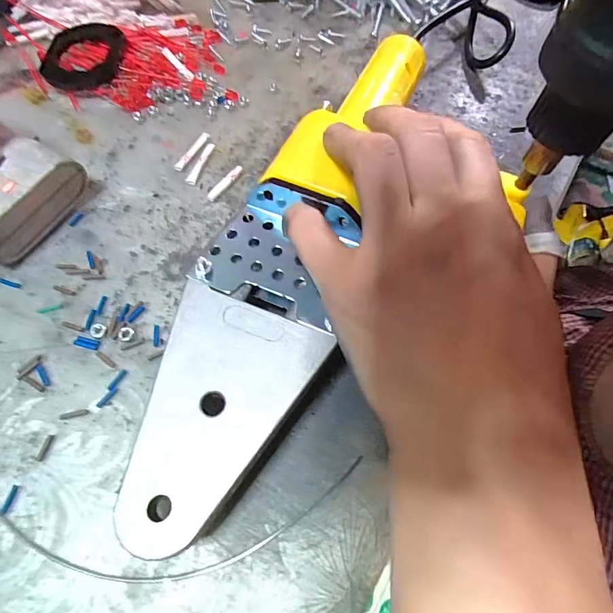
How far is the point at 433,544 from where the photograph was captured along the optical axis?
11.0cm

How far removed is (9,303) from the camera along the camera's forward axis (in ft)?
0.626

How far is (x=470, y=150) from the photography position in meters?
0.150

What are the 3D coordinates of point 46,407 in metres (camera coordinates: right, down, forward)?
(-0.111, 0.043, 0.170)

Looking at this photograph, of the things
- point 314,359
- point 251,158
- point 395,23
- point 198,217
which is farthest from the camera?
point 395,23

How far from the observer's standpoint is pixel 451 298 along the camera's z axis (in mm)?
128

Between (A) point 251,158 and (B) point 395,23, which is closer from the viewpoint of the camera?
(A) point 251,158

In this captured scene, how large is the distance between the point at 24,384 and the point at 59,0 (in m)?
0.286

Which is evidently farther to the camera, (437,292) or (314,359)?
(314,359)

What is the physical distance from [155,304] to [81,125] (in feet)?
0.457

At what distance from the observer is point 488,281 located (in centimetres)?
12.9

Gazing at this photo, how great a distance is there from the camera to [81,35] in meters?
0.271

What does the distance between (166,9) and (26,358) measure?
0.279 meters

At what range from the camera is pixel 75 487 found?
0.157 metres

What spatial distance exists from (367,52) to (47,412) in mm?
305

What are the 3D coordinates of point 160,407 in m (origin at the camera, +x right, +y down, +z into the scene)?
(-0.053, 0.037, 0.145)

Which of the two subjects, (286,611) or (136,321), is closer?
(286,611)

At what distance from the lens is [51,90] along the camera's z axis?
0.256 m

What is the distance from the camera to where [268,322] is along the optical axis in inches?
6.28

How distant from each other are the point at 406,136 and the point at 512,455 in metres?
0.110

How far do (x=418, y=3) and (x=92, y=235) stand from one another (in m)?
0.304

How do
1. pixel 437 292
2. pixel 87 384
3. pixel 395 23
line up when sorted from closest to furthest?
pixel 437 292 < pixel 87 384 < pixel 395 23

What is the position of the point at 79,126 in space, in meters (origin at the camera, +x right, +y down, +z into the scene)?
(-0.140, -0.111, 0.246)
